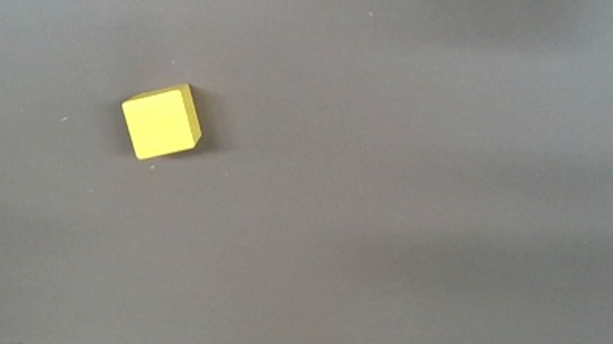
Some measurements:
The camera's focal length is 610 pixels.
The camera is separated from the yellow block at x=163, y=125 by 49.2cm.
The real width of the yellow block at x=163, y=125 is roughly 5.7cm.
